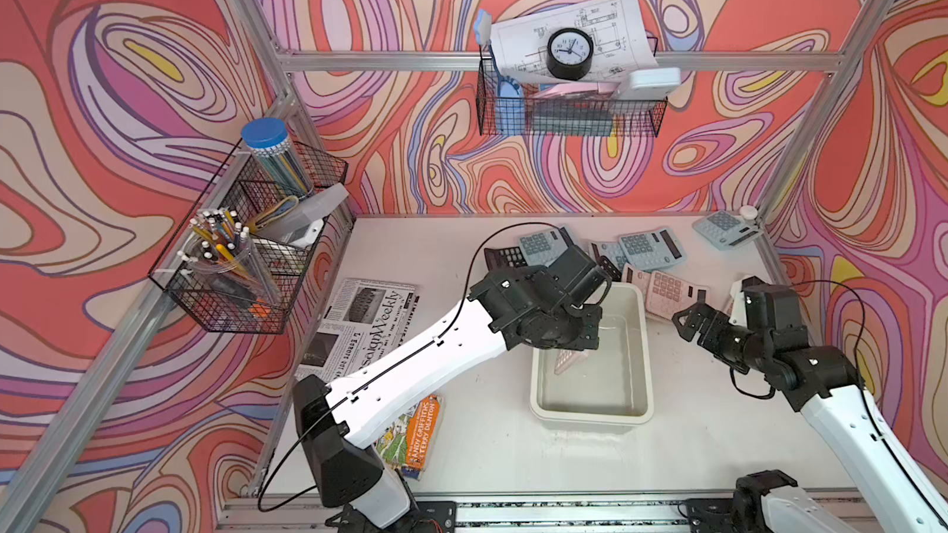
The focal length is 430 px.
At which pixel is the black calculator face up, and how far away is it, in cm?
(503, 259), 109.9 cm
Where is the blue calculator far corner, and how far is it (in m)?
(724, 230), 1.167 m
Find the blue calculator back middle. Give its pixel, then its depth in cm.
(654, 250), 111.0 cm
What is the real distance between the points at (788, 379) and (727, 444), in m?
0.386
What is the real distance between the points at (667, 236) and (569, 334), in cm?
64.6
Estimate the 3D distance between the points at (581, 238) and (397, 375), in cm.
80.8
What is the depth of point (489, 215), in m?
1.265
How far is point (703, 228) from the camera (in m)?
1.179
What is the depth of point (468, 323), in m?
0.461
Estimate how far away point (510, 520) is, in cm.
76.5
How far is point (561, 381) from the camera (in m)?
0.912
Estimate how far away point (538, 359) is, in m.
0.795
